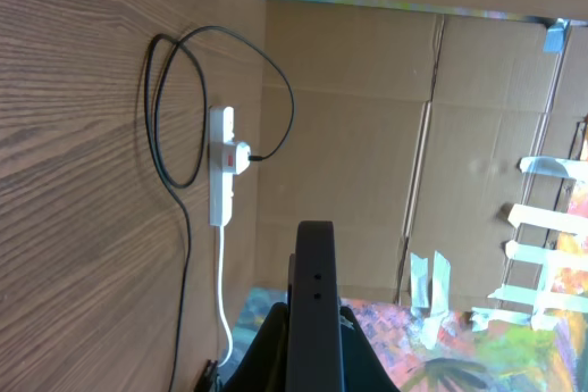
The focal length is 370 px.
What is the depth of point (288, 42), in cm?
92.7
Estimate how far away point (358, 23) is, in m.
0.904
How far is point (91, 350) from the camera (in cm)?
33.8
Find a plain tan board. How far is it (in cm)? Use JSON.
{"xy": [347, 49], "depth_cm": 92.2}
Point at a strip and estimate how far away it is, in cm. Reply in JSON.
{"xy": [572, 224], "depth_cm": 100.6}
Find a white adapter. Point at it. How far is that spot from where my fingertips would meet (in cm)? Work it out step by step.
Where the fingertips would meet: at (314, 321), depth ≈ 9.5 cm
White adapter: at (229, 155), depth ≈ 59.4 cm
Ahead = object depth - fingertip depth = 59.4 - 9.5 = 49.9 cm
Right of the fingertips ≈ -14.0 cm
Down from the fingertips ≈ -9.1 cm
Straight-line distance = √(ahead² + right² + down²) = √(49.9² + (-14.0)² + (-9.1)²) = 52.6 cm
